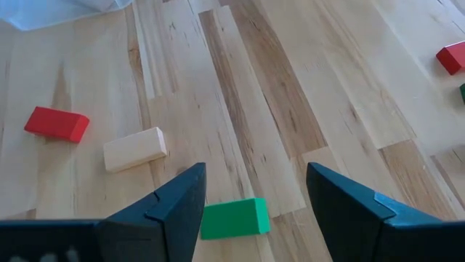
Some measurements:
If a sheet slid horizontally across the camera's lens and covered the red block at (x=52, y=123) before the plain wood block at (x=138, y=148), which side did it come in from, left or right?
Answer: Left
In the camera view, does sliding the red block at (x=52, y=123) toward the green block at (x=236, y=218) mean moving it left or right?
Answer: Right
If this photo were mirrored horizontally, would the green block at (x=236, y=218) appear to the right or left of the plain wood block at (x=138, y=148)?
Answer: Left
